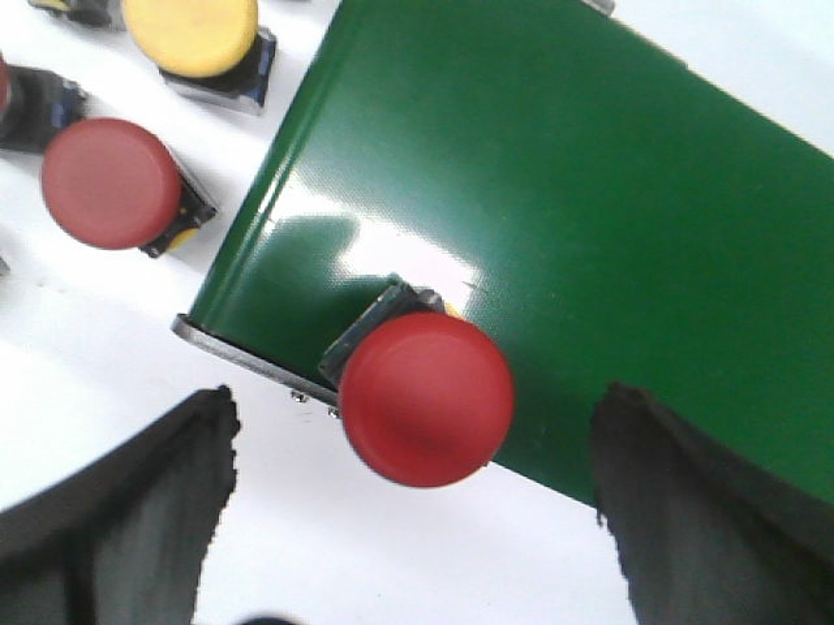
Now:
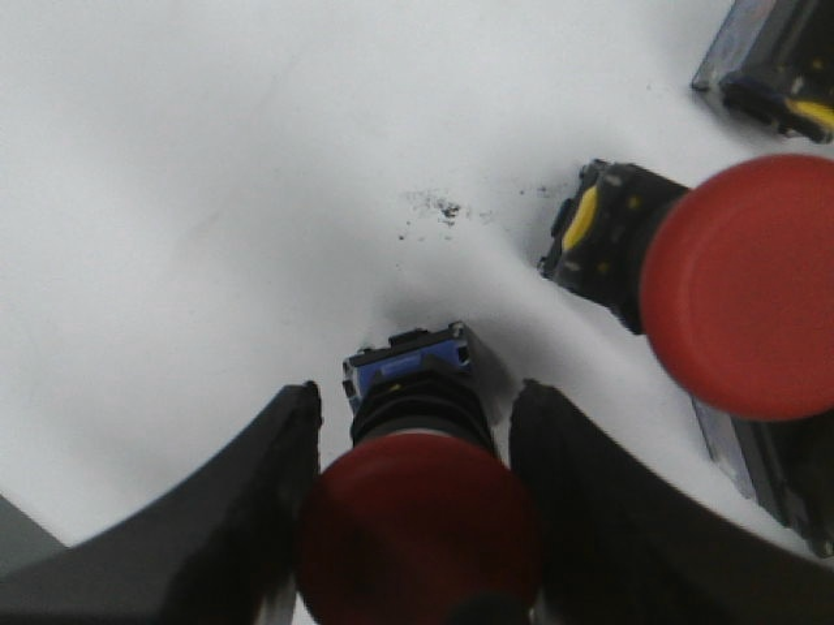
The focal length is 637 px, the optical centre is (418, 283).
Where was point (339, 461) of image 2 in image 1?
on the gripper
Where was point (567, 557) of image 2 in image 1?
on the gripper
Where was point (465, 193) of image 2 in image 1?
out of view
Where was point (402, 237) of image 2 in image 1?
out of view
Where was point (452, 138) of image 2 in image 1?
out of view
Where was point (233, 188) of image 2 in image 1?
out of view
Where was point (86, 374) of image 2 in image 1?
out of view
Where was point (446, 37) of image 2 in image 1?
out of view
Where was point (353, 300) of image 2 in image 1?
out of view
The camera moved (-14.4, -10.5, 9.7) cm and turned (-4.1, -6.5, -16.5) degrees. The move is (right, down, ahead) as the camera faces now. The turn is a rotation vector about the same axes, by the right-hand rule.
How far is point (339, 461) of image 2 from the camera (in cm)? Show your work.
In image 1: it moves with the camera, so can't triangulate
Depth: about 9.8 cm
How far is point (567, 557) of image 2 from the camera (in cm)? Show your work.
In image 1: it moves with the camera, so can't triangulate
Depth: about 9.3 cm
